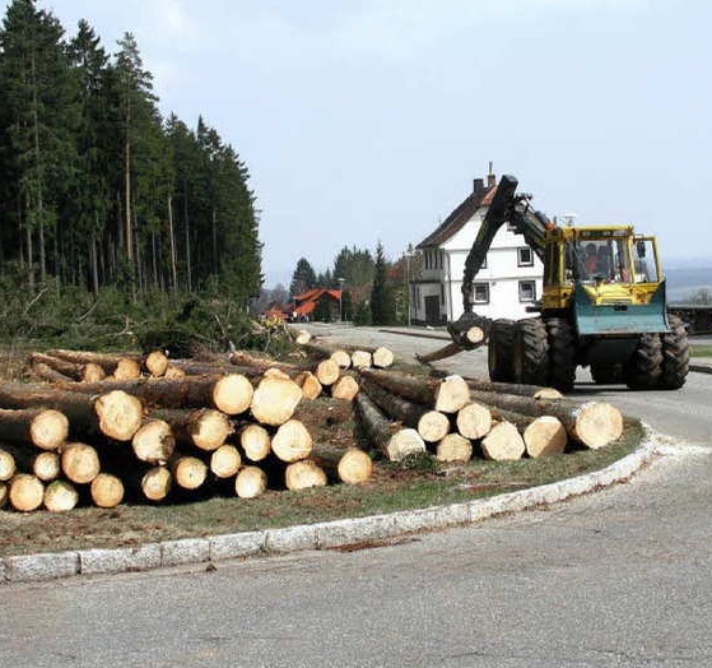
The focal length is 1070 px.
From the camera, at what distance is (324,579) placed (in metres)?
7.26

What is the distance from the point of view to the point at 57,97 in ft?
181

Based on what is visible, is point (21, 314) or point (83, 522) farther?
point (21, 314)

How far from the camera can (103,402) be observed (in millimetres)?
10159

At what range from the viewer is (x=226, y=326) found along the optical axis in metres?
23.8

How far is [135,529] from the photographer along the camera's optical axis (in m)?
8.57

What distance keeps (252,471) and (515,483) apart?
245cm

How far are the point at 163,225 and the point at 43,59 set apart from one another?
83.9 feet

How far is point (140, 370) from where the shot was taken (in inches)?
759

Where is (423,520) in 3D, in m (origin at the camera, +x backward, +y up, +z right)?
(-8.71, -1.51, 0.55)

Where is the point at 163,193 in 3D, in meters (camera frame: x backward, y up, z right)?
(-73.93, 9.74, -13.30)

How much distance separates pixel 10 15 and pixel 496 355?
40.2 m

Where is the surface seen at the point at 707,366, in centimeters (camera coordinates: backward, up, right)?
(-2483, -75, 809)

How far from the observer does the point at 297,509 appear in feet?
30.2

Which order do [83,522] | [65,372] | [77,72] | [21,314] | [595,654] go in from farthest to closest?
[77,72]
[21,314]
[65,372]
[83,522]
[595,654]

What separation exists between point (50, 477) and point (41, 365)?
40.1ft

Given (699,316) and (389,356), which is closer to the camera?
(389,356)

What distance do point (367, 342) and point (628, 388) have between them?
27.7 meters

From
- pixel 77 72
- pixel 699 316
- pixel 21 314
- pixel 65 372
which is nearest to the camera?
pixel 65 372

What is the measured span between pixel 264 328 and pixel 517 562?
736 inches

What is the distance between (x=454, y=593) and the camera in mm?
6734

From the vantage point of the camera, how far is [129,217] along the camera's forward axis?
191 ft

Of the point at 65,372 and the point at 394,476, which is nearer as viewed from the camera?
the point at 394,476
